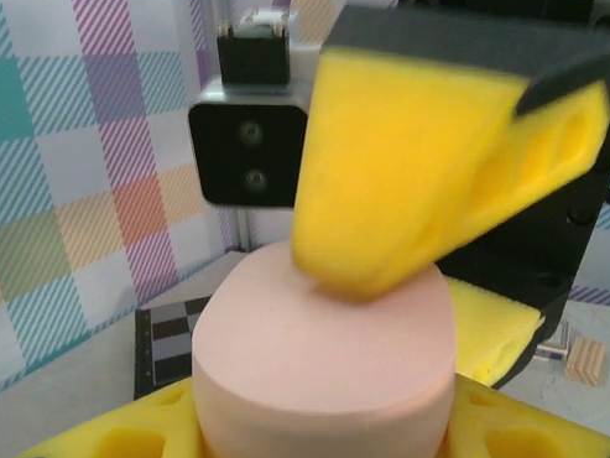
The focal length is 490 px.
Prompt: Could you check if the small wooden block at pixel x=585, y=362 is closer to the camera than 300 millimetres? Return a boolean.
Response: False

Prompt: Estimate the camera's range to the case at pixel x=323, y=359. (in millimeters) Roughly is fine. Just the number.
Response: 63

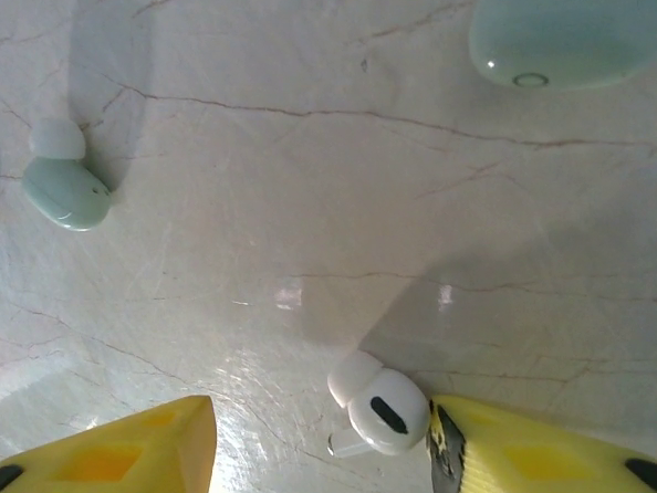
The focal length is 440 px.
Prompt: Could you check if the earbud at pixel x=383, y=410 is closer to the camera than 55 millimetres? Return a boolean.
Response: False

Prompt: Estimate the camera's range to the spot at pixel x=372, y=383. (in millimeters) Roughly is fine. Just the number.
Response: 93

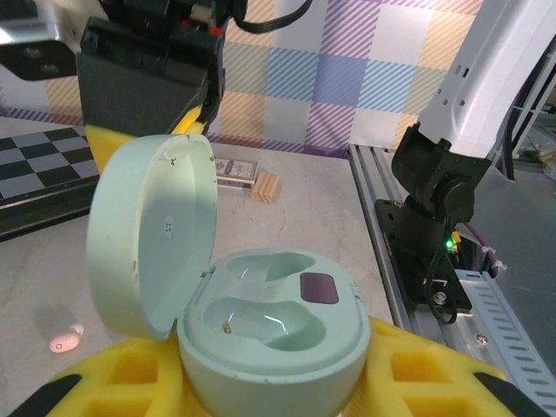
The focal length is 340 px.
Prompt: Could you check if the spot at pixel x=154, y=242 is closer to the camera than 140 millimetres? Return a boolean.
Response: True

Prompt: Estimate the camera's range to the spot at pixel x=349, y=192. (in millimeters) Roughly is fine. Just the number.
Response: 537

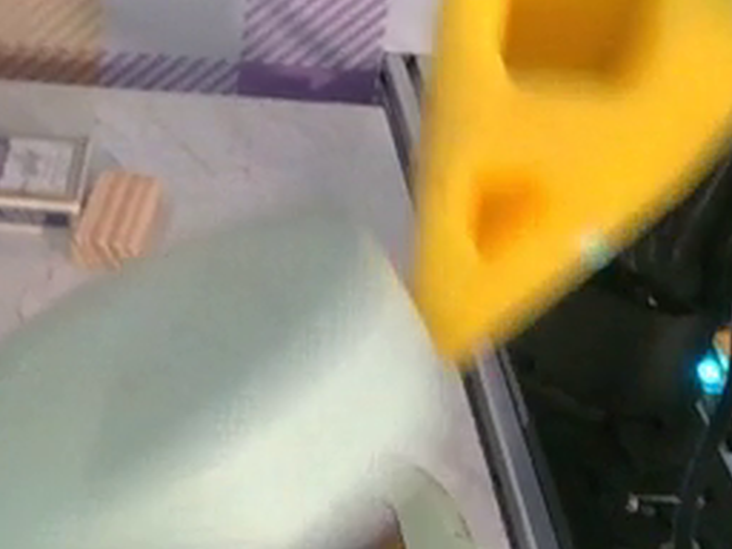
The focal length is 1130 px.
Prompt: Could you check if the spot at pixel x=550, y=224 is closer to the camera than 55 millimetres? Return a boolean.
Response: False

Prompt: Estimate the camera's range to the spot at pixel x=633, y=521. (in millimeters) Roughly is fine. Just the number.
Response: 400

